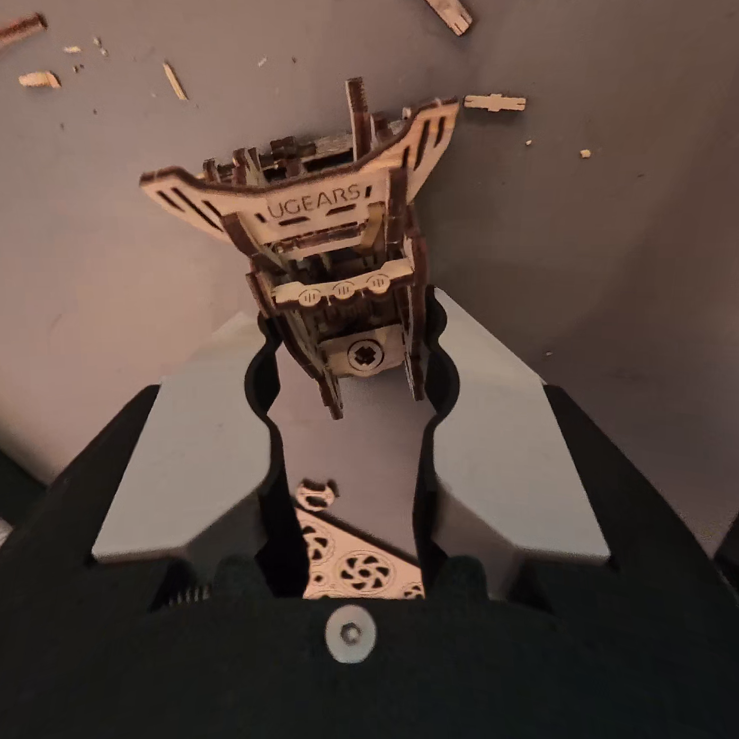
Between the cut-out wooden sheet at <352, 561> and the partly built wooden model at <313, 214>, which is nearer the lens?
The partly built wooden model
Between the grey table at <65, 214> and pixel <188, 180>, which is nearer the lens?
Pixel <188, 180>
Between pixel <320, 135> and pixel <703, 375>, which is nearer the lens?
Pixel <320, 135>
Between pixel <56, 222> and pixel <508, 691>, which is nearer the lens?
Pixel <508, 691>
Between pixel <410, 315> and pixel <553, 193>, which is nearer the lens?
Pixel <410, 315>
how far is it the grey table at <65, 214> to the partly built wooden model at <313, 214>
12.5 cm
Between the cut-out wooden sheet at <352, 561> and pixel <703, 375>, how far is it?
18.0 cm
